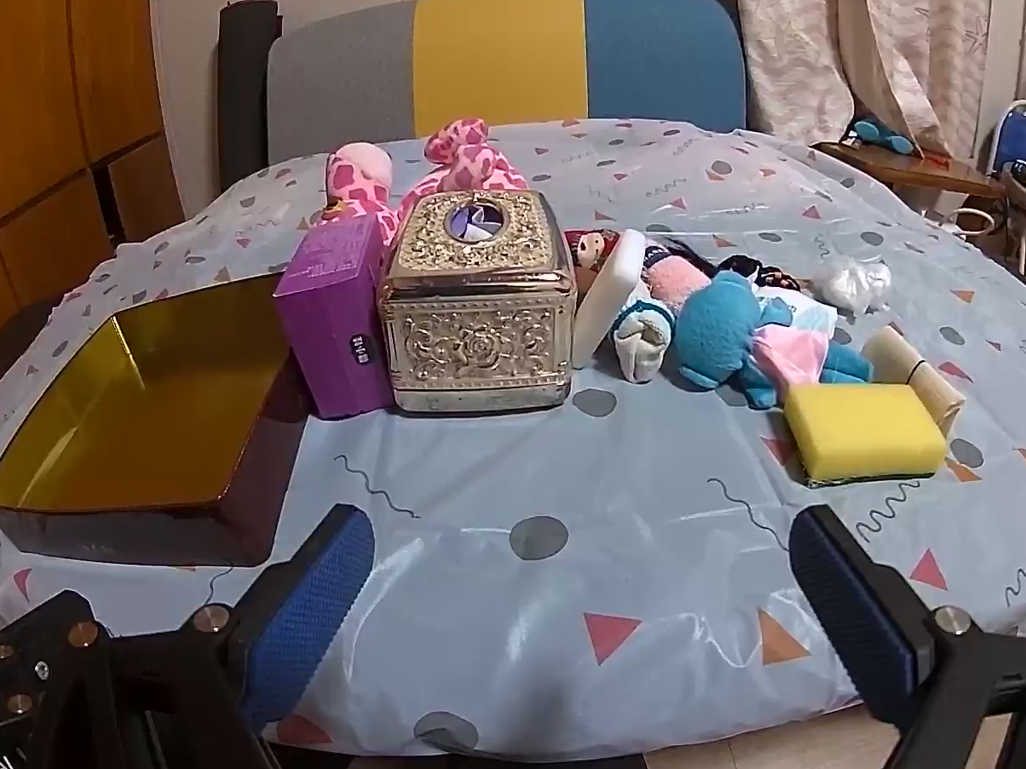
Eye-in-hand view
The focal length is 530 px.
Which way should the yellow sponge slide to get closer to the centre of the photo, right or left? left
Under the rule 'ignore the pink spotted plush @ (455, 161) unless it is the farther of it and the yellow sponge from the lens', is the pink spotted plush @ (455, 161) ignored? no
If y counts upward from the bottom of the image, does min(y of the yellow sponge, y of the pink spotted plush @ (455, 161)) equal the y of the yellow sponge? yes
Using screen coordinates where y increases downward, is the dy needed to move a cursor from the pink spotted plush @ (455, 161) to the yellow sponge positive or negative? positive
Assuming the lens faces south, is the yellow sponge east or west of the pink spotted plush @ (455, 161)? west
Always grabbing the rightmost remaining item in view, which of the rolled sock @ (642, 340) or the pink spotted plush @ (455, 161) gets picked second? the pink spotted plush
